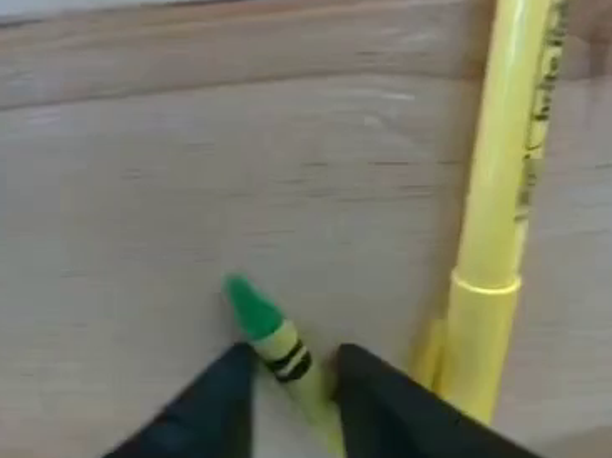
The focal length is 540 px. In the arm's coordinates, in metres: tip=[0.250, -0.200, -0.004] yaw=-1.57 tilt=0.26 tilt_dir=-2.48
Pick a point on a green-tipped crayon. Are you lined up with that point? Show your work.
Green-tipped crayon: pixel (273, 330)
Going straight down, the gripper lands at: (301, 371)
Offset right in the picture ≈ -0.007 m
Offset up in the picture ≈ 0.016 m
Picture right, in the arm's axes = (cos(yaw), sin(yaw)) = (cos(-1.57), sin(-1.57)) = (0.001, -1.000)
Picture up, in the arm's axes = (-sin(yaw), cos(yaw)) = (1.000, 0.001)
Move = offset right × picture right + offset up × picture up = -0.007 × (0.001, -1.000) + 0.016 × (1.000, 0.001) = (0.016, 0.007) m
Target = tip + move = (0.250, -0.200) + (0.016, 0.007) = (0.266, -0.193) m
Distance to move = √(0.016² + 0.007²) = 0.017 m
Lined up (within 0.02 m)? 0.017 < 0.02, so yes
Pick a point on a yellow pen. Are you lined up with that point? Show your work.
Yellow pen: pixel (499, 173)
Going straight down, the gripper lands at: (301, 371)
Offset right in the picture ≈ 0.025 m
Offset up in the picture ≈ 0.045 m
Picture right, in the arm's axes = (cos(yaw), sin(yaw)) = (cos(-1.57), sin(-1.57)) = (0.001, -1.000)
Picture up, in the arm's axes = (-sin(yaw), cos(yaw)) = (1.000, 0.001)
Move = offset right × picture right + offset up × picture up = 0.025 × (0.001, -1.000) + 0.045 × (1.000, 0.001) = (0.045, -0.025) m
Target = tip + move = (0.250, -0.200) + (0.045, -0.025) = (0.295, -0.225) m
Distance to move = √(0.045² + (-0.025)²) = 0.051 m
Lined up (within 0.02 m)? 0.051 ≥ 0.02, so no
